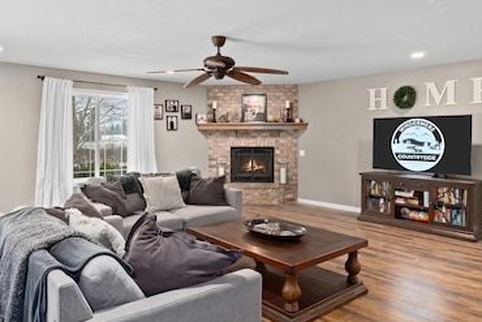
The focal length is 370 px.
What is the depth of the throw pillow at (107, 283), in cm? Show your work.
Edge pixels: (93, 257), (122, 305)
Actual size: about 24.1 cm
Size in the image = sqrt((122 - 93)^2 + (305 - 257)^2) = 56 px
Distance from the camera = focal length * actual size / size in the image = 370 * 24.1 / 56 = 159.2 cm
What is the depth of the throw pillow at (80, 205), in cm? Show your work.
Edge pixels: (63, 204), (102, 217)
Actual size: about 37.6 cm
Size in the image = sqrt((102 - 63)^2 + (217 - 204)^2) = 41 px
Distance from the camera = focal length * actual size / size in the image = 370 * 37.6 / 41 = 339.3 cm
